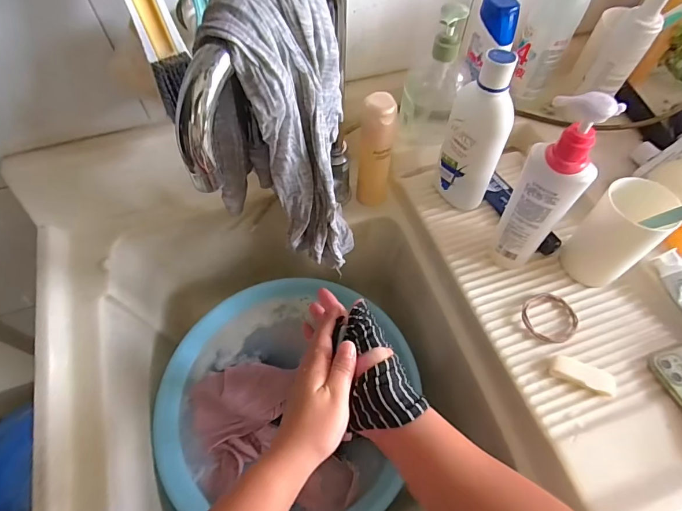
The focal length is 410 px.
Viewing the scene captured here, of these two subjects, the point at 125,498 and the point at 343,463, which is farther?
the point at 343,463

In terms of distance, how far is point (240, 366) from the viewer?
567mm

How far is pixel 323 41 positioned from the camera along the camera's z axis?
278mm

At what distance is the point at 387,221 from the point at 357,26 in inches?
10.16

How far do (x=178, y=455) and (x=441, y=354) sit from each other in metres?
0.367

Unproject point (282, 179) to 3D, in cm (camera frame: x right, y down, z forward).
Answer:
(-5.0, -6.5, 34.5)

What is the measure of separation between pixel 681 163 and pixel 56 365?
29.75 inches

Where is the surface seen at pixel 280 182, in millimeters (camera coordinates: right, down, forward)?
(-52, -63, 350)

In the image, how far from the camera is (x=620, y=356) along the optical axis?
1.392 feet

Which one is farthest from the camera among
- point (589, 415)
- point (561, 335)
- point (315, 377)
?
point (561, 335)

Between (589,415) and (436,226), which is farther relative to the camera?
(436,226)

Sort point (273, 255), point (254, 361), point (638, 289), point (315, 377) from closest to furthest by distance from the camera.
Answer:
point (315, 377)
point (638, 289)
point (254, 361)
point (273, 255)

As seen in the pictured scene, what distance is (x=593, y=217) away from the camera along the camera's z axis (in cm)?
44.1

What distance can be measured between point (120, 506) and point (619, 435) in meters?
0.500

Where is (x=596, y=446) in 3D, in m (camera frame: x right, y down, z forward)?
(0.241, 0.180, 0.382)

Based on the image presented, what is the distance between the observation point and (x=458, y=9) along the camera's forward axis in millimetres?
439

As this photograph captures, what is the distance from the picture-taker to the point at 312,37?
0.882ft

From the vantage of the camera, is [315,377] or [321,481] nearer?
[315,377]

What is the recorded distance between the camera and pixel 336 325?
1.294 ft

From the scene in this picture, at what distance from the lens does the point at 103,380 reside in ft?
1.524

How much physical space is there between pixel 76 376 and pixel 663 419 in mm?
615

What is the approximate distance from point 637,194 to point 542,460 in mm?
286

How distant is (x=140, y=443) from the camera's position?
49.1cm
